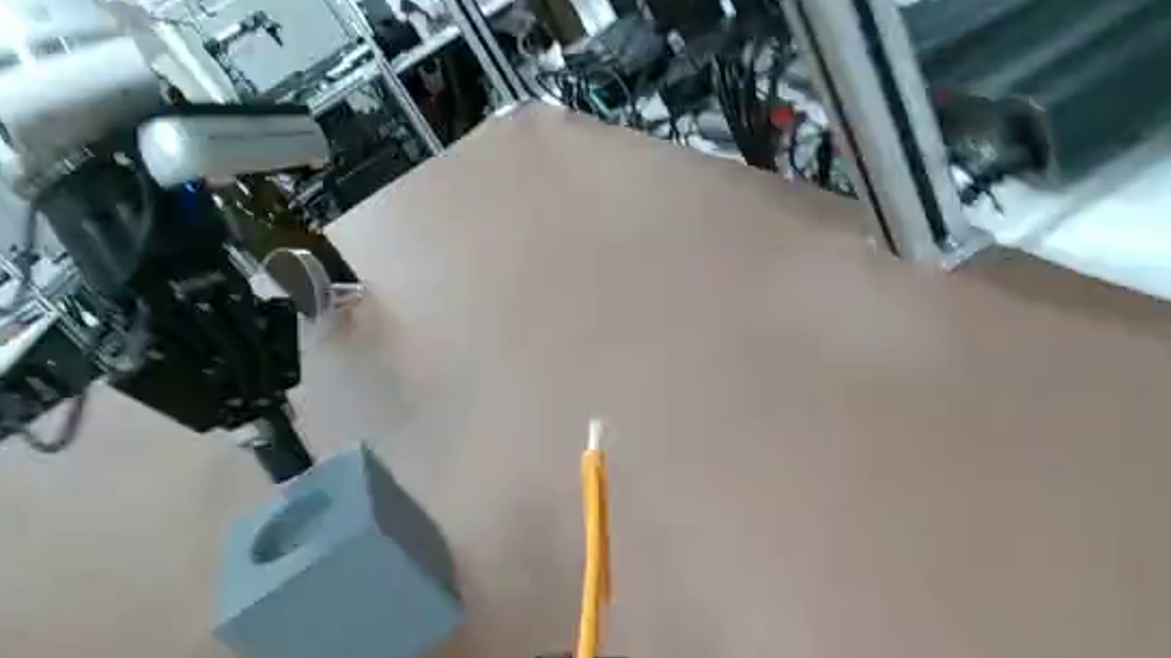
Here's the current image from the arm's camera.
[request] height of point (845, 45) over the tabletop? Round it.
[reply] It's 13 centimeters up.
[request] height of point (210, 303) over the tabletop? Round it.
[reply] Its height is 18 centimeters.
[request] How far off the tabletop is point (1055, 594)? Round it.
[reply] Its height is 0 centimeters.
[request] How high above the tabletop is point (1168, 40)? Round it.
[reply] It's 4 centimeters up.
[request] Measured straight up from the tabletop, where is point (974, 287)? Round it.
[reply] It's 0 centimeters up.
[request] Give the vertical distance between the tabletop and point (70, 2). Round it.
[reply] Its height is 32 centimeters.
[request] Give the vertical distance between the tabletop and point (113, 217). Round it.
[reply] It's 24 centimeters up.
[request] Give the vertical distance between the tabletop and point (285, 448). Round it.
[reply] It's 10 centimeters up.
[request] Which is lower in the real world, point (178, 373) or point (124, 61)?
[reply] It's point (178, 373).
